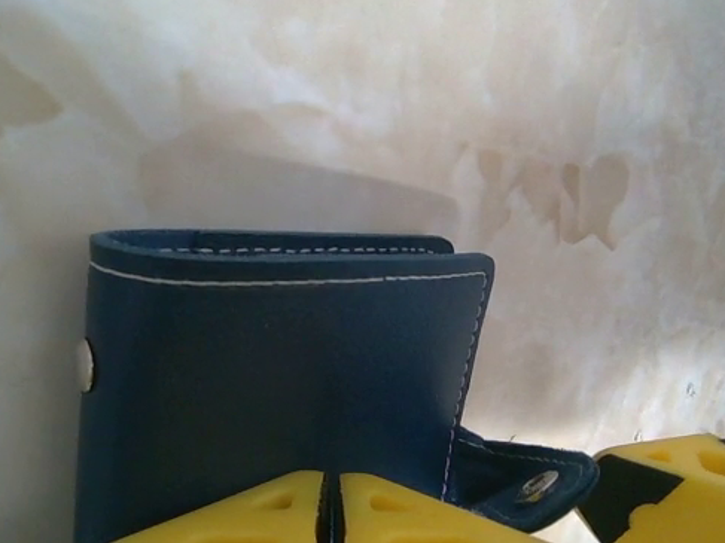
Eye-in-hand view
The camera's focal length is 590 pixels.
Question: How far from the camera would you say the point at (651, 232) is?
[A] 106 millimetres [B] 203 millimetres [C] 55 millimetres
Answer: B

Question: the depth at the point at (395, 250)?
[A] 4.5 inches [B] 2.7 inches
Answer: A

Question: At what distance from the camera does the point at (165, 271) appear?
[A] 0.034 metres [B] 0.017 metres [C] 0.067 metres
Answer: C

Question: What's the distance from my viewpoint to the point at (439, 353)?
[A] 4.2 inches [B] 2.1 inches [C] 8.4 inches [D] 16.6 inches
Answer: A

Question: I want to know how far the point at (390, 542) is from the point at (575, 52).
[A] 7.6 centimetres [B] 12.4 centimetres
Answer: B

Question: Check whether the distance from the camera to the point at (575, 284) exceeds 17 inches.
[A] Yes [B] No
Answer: B

